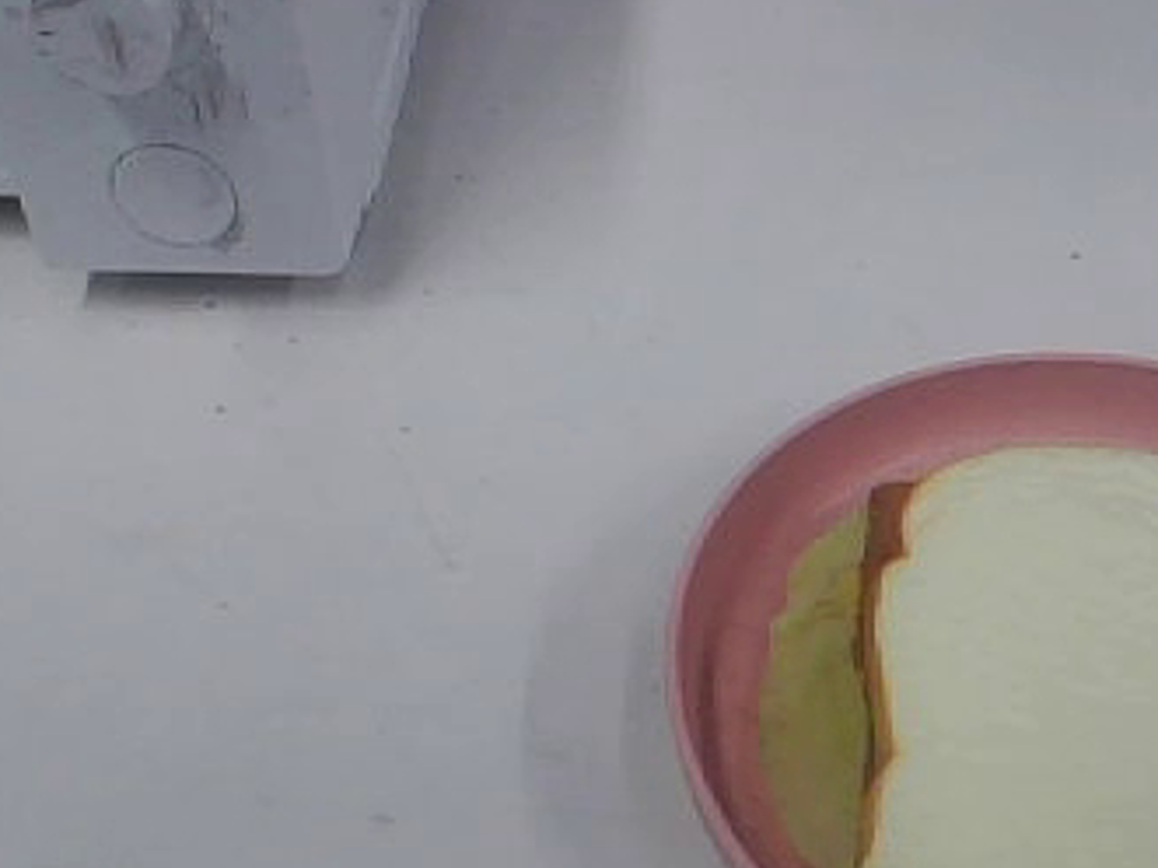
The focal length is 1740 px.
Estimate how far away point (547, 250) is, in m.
0.551
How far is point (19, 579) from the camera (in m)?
0.465
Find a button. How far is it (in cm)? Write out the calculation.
Location: (169, 187)
Opposite edges: (113, 194), (236, 194)
Size in pixels = 236 − 113 = 123 px
Physical size ≈ 3.5 cm
Distance = focal length × physical size ÷ size in pixels = 1740 × 3.5 ÷ 123 = 49.5 cm
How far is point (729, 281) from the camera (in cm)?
53.9
